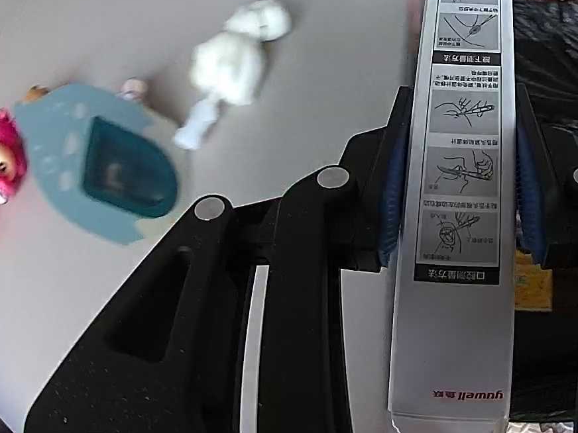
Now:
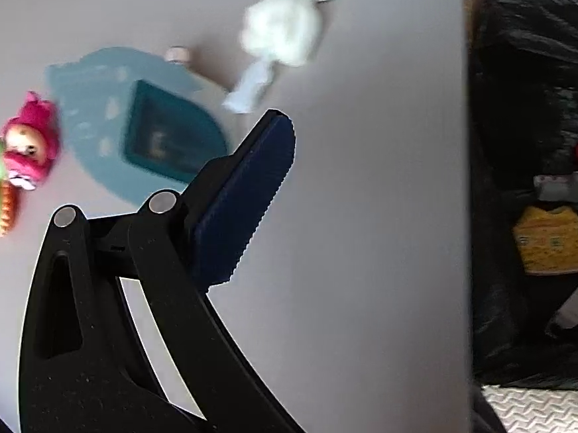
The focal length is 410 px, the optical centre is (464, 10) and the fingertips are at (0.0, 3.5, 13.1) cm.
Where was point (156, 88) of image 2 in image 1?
[111, 124]
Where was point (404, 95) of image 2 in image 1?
[337, 139]
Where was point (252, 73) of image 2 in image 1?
[199, 110]
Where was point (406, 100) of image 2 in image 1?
[339, 145]
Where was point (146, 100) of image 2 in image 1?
[101, 136]
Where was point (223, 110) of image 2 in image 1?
[172, 146]
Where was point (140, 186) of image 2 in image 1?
[97, 217]
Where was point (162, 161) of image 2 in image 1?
[117, 192]
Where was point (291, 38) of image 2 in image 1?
[236, 77]
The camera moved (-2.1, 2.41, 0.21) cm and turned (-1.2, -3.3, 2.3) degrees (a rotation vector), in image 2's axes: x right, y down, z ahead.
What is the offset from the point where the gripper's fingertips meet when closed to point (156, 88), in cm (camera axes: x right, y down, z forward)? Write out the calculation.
Match in image 1: (111, 124)
Lens distortion: too large to triangulate
Depth: about 14.9 cm
Right of the camera: about -14.5 cm
Down from the camera: about 3.7 cm
From the fingertips = (right, down, depth) - fingertips = (-14.5, 3.7, 14.9) - (0.0, 3.5, 13.1) = (-14.5, 0.2, 1.8) cm
Between the fingers? no
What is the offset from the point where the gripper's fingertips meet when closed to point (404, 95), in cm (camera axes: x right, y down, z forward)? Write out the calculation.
Match in image 1: (337, 139)
Lens distortion: too large to triangulate
Depth: about 20.1 cm
Right of the camera: about -3.1 cm
Down from the camera: about 4.3 cm
From the fingertips = (right, down, depth) - fingertips = (-3.1, 4.3, 20.1) - (0.0, 3.5, 13.1) = (-3.1, 0.8, 7.0) cm
Between the fingers? no
